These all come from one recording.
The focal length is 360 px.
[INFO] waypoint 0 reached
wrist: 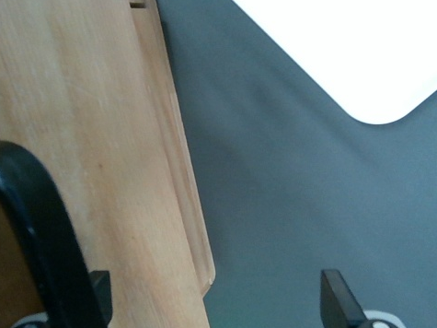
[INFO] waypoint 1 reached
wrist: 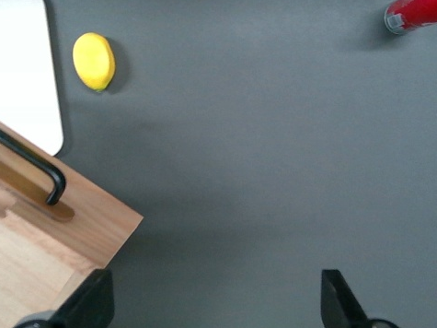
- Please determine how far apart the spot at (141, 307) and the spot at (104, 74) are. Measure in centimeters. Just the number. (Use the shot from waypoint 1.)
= 41
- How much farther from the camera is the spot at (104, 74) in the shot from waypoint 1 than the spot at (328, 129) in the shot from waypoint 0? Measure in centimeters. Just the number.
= 21
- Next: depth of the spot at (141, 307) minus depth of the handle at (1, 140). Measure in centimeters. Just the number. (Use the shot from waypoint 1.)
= 35
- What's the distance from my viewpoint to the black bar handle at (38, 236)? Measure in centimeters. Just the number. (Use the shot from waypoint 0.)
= 9
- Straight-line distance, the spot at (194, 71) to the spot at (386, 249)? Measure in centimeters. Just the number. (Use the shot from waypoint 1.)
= 46
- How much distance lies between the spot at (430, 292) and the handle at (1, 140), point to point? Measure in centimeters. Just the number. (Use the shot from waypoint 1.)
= 71
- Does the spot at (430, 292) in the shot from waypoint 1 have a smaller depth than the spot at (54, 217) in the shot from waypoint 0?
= No.
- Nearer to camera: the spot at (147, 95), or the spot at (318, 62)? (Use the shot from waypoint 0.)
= spot at (147, 95)
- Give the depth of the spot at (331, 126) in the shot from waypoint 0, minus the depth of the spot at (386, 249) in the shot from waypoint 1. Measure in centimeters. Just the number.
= -30
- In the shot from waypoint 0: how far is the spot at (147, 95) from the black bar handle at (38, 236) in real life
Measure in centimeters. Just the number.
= 14
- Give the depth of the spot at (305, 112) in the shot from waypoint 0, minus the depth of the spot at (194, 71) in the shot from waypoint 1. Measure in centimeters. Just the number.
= -24
